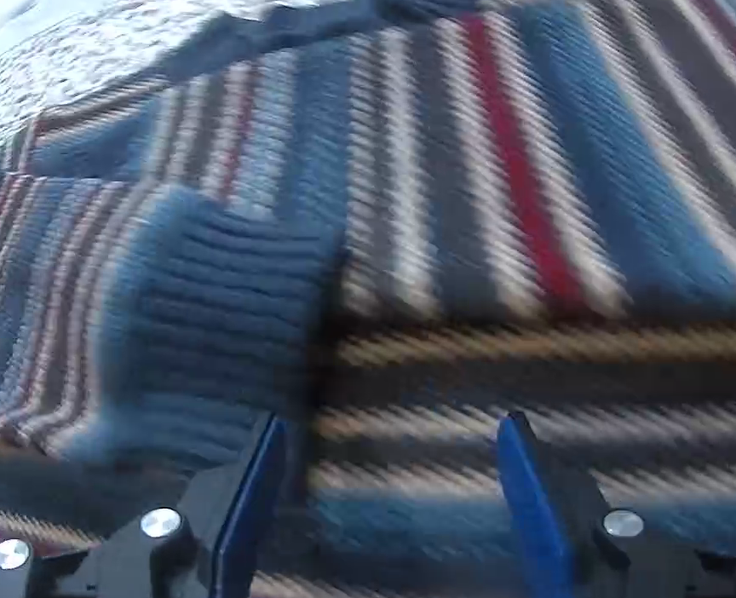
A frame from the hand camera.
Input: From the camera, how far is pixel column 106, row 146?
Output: 10.7 in.
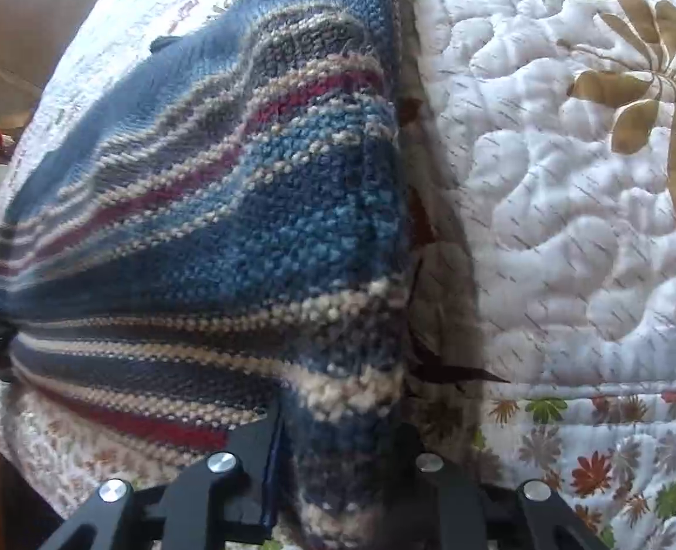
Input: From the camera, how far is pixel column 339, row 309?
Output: 3.1 in.
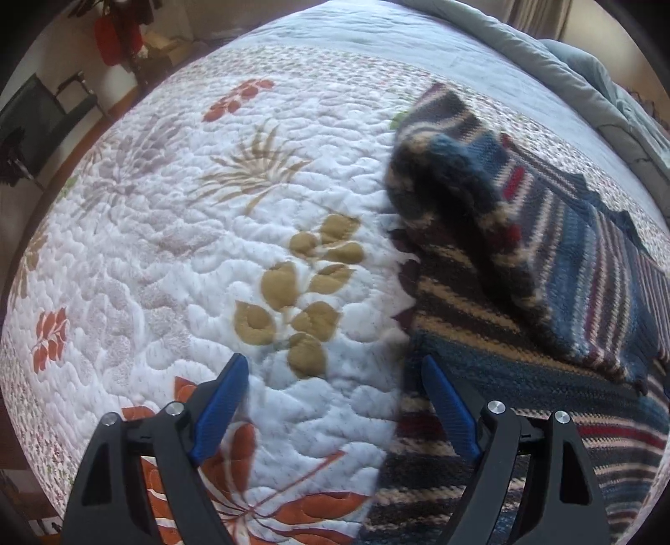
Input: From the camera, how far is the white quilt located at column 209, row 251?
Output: 5.8 in.
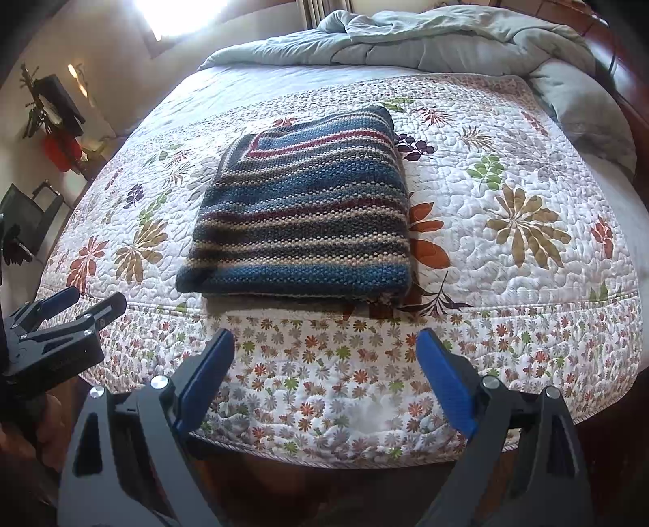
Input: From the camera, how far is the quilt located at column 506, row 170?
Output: 11.6 in.
